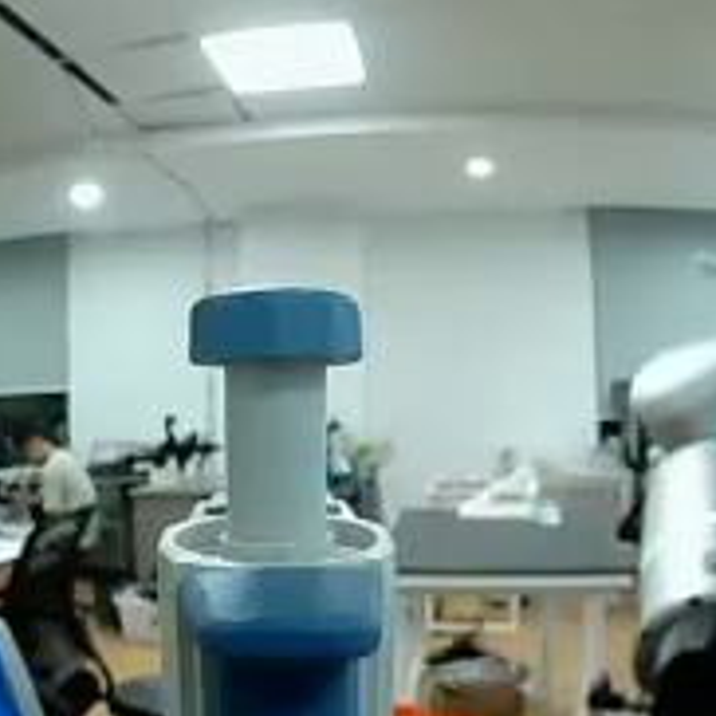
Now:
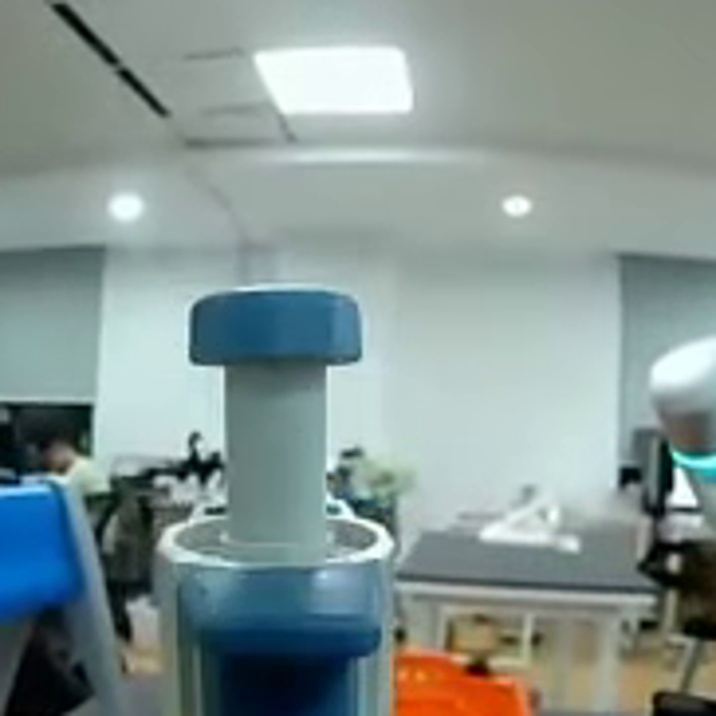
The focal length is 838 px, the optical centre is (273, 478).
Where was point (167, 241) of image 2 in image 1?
[129, 225]
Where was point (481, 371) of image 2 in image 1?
[454, 334]
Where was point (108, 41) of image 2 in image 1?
[49, 36]
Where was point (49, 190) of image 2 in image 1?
[5, 185]
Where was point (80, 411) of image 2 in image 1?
[55, 400]
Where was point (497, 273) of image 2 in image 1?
[463, 233]
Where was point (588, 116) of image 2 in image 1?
[545, 76]
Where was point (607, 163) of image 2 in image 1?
[568, 121]
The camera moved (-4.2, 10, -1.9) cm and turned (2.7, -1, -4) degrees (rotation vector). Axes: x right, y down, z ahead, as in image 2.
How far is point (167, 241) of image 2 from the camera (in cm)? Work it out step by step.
Same point in image 1: (129, 225)
Lens distortion: too large to triangulate
Depth by eye ≈ 577.1 cm
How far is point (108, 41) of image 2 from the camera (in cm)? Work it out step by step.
Same point in image 1: (49, 36)
Lens distortion: too large to triangulate
Depth by eye ≈ 290.9 cm
